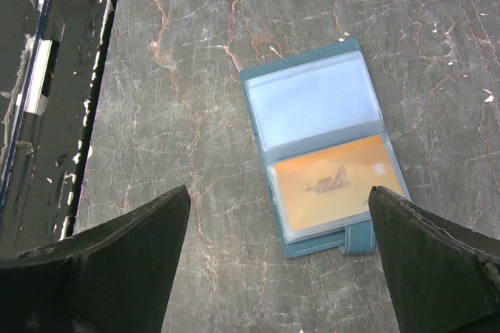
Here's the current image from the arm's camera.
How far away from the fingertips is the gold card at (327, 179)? From the end effector fingertips to the gold card at (327, 179) it is 9.9 cm.
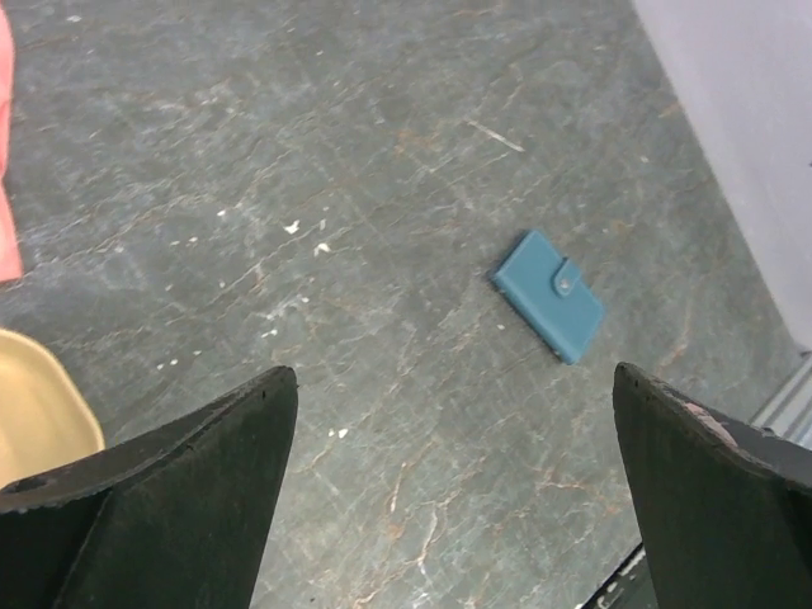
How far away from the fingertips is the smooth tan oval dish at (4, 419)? From the end effector fingertips to the smooth tan oval dish at (4, 419) it is 24.8 cm.
